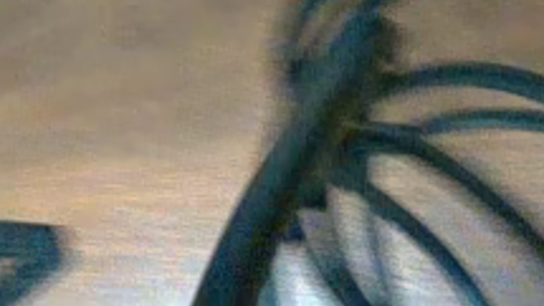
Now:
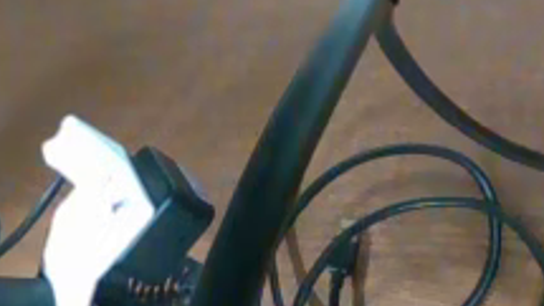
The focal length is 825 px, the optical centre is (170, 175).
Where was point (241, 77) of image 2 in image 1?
out of view
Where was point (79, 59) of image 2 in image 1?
out of view
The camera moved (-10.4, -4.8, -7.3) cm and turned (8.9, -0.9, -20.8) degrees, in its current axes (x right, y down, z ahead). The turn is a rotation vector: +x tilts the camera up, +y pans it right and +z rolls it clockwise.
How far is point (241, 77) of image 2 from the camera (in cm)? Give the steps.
Same point in image 1: out of view, so can't triangulate
Depth ≈ 60.2 cm
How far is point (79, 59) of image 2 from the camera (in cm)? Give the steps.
Same point in image 1: out of view, so can't triangulate
Depth ≈ 78.2 cm
